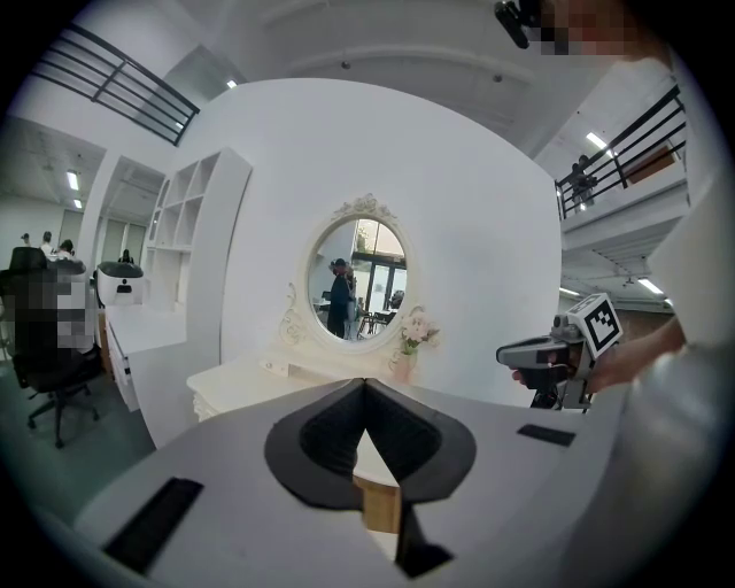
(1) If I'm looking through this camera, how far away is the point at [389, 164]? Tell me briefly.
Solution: Depth: 29.0 inches.
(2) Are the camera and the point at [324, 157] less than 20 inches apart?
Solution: no
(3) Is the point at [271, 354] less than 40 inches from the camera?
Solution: yes
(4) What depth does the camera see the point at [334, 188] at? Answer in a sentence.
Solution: That's 30.8 inches.
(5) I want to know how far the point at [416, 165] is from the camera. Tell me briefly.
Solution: 28.2 inches from the camera.
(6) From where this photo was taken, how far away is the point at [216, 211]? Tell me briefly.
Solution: 29.5 inches.
